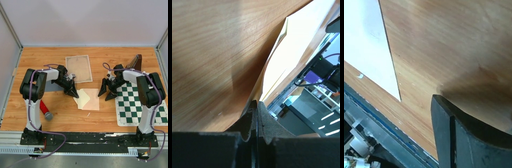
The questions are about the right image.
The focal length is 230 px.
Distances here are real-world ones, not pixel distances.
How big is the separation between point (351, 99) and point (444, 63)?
38.6cm

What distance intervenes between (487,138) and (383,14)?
0.08 metres

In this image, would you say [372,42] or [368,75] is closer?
[372,42]

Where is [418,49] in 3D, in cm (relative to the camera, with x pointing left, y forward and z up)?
(0.6, 12.6, 1.9)

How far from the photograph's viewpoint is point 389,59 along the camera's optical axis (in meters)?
0.17

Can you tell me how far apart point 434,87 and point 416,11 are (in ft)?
0.20

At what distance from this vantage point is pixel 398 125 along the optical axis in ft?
1.13

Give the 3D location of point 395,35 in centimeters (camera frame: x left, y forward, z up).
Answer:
(1.9, 13.1, 2.8)

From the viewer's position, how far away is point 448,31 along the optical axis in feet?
0.32

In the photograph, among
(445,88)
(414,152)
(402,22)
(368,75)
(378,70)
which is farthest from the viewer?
(414,152)

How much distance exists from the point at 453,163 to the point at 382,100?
203 mm

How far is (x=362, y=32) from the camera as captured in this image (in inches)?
6.35

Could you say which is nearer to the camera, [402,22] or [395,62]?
[402,22]

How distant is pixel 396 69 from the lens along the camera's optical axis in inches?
6.73

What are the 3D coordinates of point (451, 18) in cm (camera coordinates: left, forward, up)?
(-0.9, 9.0, 2.5)

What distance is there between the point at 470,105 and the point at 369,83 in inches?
6.38

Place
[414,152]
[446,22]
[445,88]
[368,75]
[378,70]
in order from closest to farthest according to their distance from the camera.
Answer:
[446,22], [445,88], [378,70], [368,75], [414,152]

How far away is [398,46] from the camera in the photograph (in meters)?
0.14

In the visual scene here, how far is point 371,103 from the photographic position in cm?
36.6

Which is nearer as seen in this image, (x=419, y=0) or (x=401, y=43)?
(x=419, y=0)

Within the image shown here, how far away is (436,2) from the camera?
0.09m

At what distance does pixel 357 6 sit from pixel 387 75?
7.9 cm

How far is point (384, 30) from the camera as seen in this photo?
13.6 centimetres
